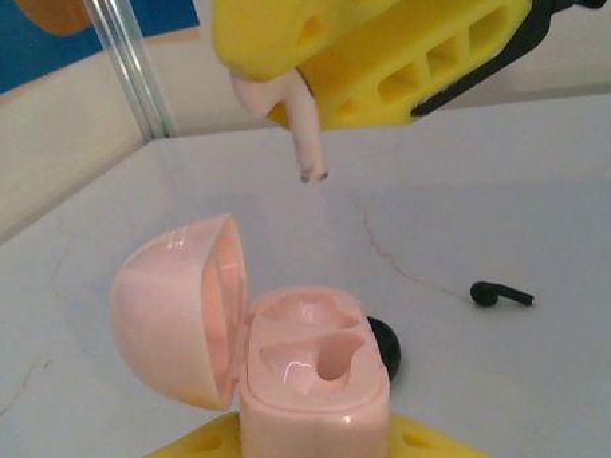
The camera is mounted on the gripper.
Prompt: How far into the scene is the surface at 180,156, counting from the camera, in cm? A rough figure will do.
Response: 66 centimetres

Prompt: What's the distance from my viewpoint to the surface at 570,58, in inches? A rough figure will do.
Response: 22 inches

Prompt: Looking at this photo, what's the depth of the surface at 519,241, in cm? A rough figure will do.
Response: 33 centimetres

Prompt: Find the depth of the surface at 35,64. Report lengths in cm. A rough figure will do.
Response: 63 centimetres

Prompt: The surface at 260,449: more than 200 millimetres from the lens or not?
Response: no

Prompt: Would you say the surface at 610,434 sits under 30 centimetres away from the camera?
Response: yes

